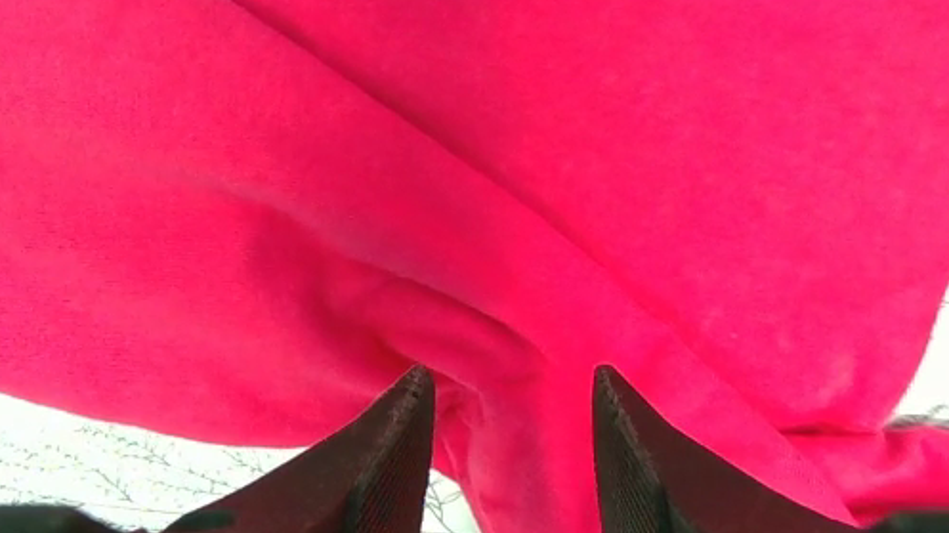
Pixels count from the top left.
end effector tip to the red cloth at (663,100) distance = 8.6 cm
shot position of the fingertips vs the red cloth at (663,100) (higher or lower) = lower
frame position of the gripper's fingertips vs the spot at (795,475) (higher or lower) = higher
